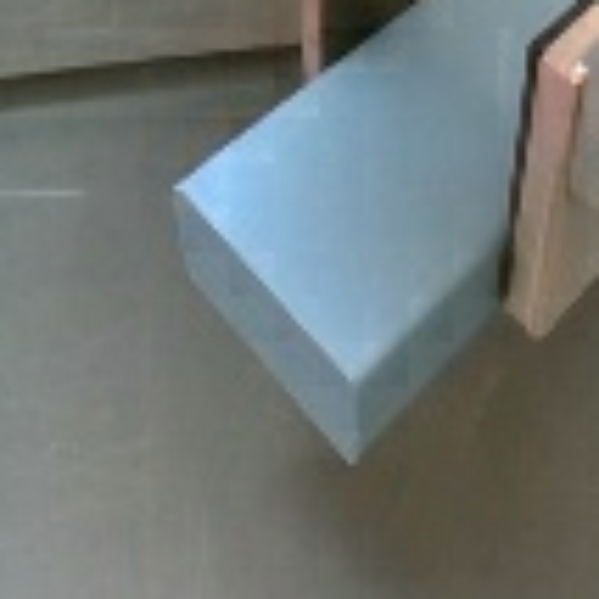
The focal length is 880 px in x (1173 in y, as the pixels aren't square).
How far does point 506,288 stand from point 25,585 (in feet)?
0.348

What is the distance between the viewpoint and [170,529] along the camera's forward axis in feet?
0.593

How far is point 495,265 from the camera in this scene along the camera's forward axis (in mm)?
127

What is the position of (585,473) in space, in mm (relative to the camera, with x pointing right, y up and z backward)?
(61, -28, -180)

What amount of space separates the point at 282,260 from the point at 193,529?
0.236 feet

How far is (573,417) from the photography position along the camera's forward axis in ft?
0.614

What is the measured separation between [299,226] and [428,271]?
0.019 metres

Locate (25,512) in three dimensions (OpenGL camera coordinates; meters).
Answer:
(-0.056, -0.033, -0.185)

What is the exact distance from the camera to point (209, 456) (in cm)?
18.9

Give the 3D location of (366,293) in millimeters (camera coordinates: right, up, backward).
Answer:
(9, 0, -120)

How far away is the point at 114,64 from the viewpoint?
24.9 centimetres

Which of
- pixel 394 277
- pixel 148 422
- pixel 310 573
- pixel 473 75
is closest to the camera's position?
pixel 394 277

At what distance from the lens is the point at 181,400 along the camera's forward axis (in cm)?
19.7

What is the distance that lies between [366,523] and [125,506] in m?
0.050

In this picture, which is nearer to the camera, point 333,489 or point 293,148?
point 293,148

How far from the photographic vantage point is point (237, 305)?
131 millimetres

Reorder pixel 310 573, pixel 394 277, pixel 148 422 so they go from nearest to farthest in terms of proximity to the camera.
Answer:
1. pixel 394 277
2. pixel 310 573
3. pixel 148 422

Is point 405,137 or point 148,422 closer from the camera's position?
point 405,137

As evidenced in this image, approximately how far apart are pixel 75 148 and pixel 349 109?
0.400 feet

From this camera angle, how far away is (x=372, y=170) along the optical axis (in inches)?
5.22

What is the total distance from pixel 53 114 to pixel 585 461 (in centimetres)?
15.8

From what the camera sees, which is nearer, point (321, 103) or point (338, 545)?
point (321, 103)

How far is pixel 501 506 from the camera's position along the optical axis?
0.177 meters
